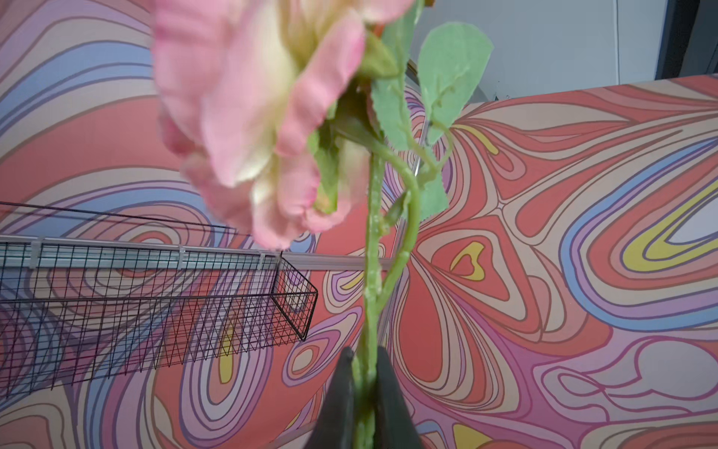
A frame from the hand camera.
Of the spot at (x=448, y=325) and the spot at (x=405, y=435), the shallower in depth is the spot at (x=405, y=435).
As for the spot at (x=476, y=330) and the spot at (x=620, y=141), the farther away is the spot at (x=476, y=330).
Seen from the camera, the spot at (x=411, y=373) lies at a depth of 29.5 inches.
